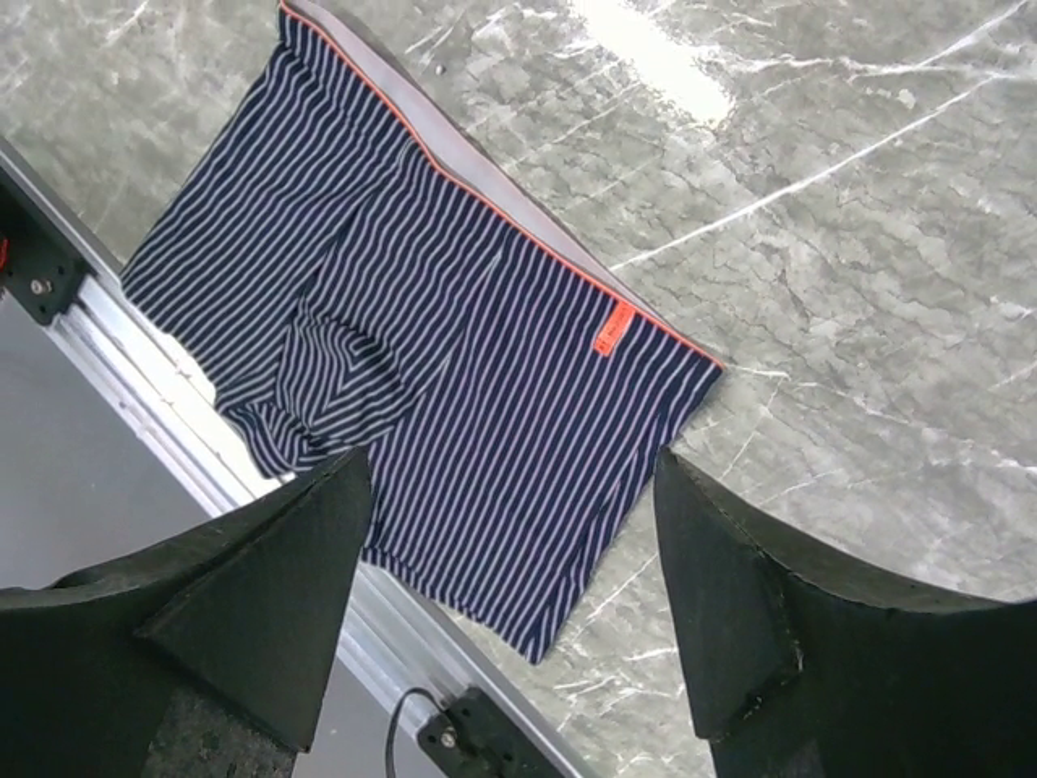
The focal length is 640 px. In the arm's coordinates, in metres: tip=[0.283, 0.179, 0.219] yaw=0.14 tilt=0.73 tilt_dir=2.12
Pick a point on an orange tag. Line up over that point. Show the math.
Orange tag: pixel (610, 333)
Where the gripper would land: (655, 343)
Offset right in the image: about -0.024 m
Offset up in the image: about 0.005 m
Image right, in the arm's axes = (cos(yaw), sin(yaw)) = (cos(0.14), sin(0.14)) = (0.990, 0.140)
Image up, in the arm's axes = (-sin(yaw), cos(yaw)) = (-0.140, 0.990)
Move = offset right * image right + offset up * image up = -0.024 * (0.990, 0.140) + 0.005 * (-0.140, 0.990) = (-0.024, 0.002) m
Goal = tip + move = (0.283, 0.179) + (-0.024, 0.002) = (0.259, 0.181) m
Distance to move = sqrt((-0.024)^2 + 0.002^2) = 0.024 m
Lined up to begin with (within 0.02 m)? 0.024 >= 0.02, so no
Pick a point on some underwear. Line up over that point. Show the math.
Underwear: pixel (354, 299)
Where the gripper would land: (655, 343)
Offset right in the image: about -0.185 m
Offset up in the image: about 0.020 m
Image right, in the arm's axes = (cos(yaw), sin(yaw)) = (cos(0.14), sin(0.14)) = (0.990, 0.140)
Image up, in the arm's axes = (-sin(yaw), cos(yaw)) = (-0.140, 0.990)
Move = offset right * image right + offset up * image up = -0.185 * (0.990, 0.140) + 0.020 * (-0.140, 0.990) = (-0.186, -0.006) m
Goal = tip + move = (0.283, 0.179) + (-0.186, -0.006) = (0.097, 0.173) m
Distance to move = sqrt((-0.186)^2 + (-0.006)^2) = 0.186 m
Lined up to begin with (within 0.02 m)? 0.186 >= 0.02, so no
